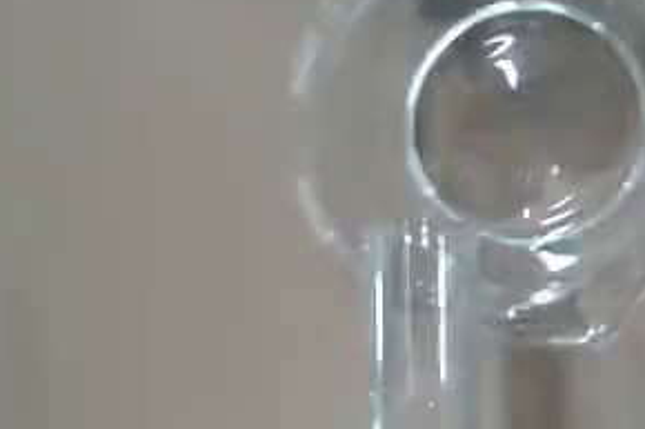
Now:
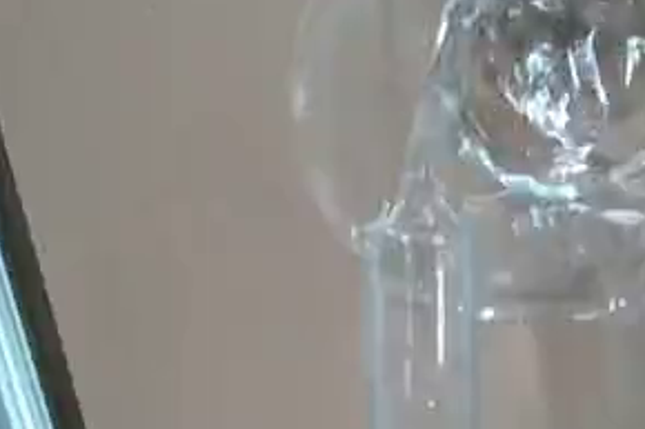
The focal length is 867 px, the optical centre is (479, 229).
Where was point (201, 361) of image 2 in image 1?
[125, 412]
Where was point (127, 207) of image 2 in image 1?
[65, 244]
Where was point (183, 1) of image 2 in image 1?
[153, 39]
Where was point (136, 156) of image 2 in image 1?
[82, 192]
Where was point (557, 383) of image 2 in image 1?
out of view
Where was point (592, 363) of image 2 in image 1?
out of view
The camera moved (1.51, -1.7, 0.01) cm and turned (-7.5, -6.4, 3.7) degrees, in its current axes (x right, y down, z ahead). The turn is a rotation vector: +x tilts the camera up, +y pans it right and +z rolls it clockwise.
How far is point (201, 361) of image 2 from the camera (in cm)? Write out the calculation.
In image 1: (125, 412)
Lens distortion: small
With the camera's turn undone = (125, 412) rotated by (7.5, 6.4, -3.7) degrees = (247, 309)
Disparity in y = 309 − 361 = -52 px
Pixels from centre = 309 − 229 = 80 px
Depth = (focal length × move down − pixels from centre × move ahead) ÷ disparity = (867 × (-1.7) − 80 × 0.01) ÷ (-52) = (-1473.9 − 0.8) ÷ (-52) = -1474.7 ÷ (-52) = 28.4 cm
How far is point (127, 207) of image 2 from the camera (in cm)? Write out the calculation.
In image 1: (65, 244)
Lens distortion: small
With the camera's turn undone = (65, 244) rotated by (7.5, 6.4, -3.7) degrees = (175, 155)
Disparity in y = 155 − 207 = -52 px
Pixels from centre = 155 − 229 = -74 px
Depth = (focal length × move down − pixels from centre × move ahead) ÷ disparity = (867 × (-1.7) − (-74) × 0.01) ÷ (-52) = (-1473.9 − (-0.74)) ÷ (-52) = -1473.16 ÷ (-52) = 28.3 cm
